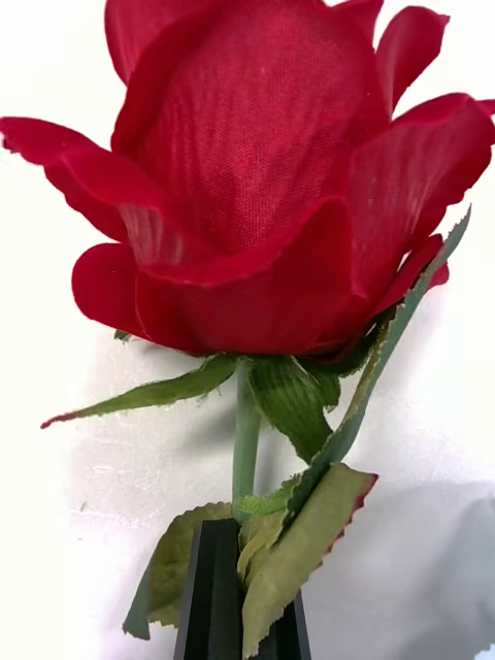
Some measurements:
Operator: Where along the depth axis is point (408, 353), counting from the camera? Measure in inches. Digits only.
Robot: 4.7
Operator: Find out if point (372, 501) is farther than 8 inches from the camera
Robot: no
Operator: What distance is point (133, 658) from the camera at? Measure in inches. Digits only.
Robot: 4.1
Operator: Compute the depth of point (455, 265) in camera coordinates. Measure in inches. Digits only.
Robot: 4.8
Operator: What is the distance between point (159, 473) and point (133, 658), measured point to point? Measure in inches. Digits only.
Robot: 1.8
Operator: How far off is point (404, 550) from point (408, 353)? Measure in inches. Digits only.
Robot: 2.2
